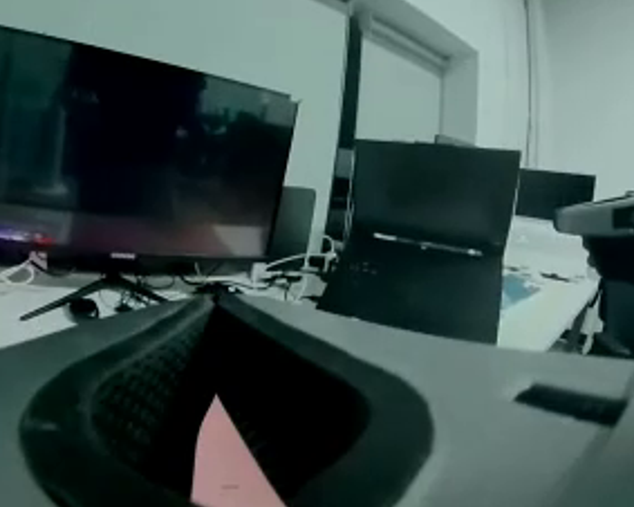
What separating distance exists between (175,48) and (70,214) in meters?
0.598

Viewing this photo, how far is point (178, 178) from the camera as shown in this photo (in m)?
0.559

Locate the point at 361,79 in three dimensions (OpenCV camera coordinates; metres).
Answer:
(0.224, -0.710, 1.345)

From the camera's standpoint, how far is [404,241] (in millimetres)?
871

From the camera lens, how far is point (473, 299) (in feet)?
2.435

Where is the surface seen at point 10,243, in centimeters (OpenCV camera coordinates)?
(-48.3, 2.2, 41.7)

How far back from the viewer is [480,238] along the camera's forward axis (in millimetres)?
797

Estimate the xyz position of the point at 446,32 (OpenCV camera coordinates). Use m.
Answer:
(0.686, -0.973, 1.418)

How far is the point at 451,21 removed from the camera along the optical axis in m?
1.418

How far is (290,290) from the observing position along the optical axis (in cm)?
86.5

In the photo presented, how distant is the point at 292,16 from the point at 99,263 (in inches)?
39.31

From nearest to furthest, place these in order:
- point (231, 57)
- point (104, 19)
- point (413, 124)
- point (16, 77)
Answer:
point (16, 77), point (104, 19), point (231, 57), point (413, 124)

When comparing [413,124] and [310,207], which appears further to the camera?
[413,124]

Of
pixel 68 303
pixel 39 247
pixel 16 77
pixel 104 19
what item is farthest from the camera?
pixel 104 19

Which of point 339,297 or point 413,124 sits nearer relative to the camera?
point 339,297

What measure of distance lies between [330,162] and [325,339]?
1.240 meters

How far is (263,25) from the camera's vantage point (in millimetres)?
921

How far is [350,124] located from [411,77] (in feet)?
1.763

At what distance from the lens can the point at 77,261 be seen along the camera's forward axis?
1.986 ft

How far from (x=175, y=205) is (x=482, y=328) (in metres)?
0.628

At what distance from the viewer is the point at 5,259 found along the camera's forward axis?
485 mm

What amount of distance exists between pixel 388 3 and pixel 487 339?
123.8 centimetres
